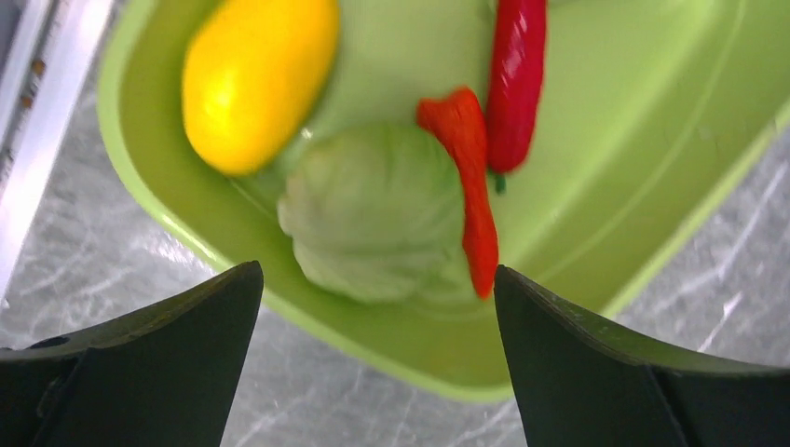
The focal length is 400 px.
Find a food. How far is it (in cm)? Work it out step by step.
Location: (262, 50)
Edges: (183, 88), (320, 88)
Size in the image = 320 - 183 = 137 px
True size ≈ 6.5 cm
Depth = focal length × true size / size in the image = 400 × 6.5 / 137 = 19.0 cm
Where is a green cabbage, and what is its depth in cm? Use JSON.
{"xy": [371, 200], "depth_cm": 18.6}
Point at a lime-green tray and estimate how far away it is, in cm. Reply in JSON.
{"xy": [665, 111], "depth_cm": 26.8}
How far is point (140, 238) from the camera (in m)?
0.255
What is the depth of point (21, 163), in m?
0.236
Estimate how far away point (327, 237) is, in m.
0.191
